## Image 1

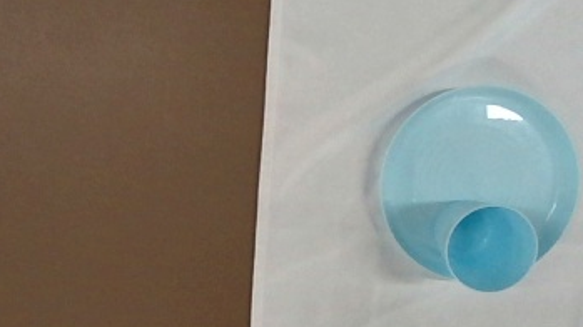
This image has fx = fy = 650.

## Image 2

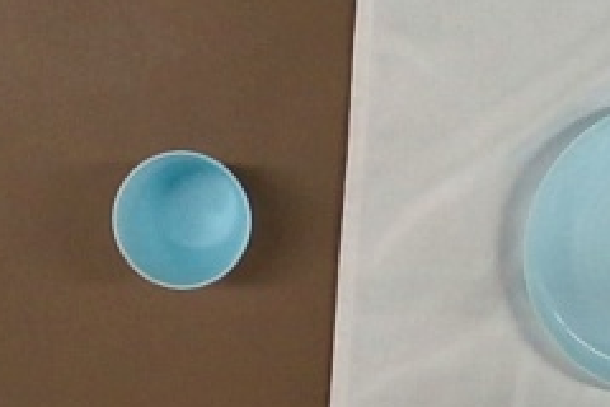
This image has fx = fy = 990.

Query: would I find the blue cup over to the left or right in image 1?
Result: right
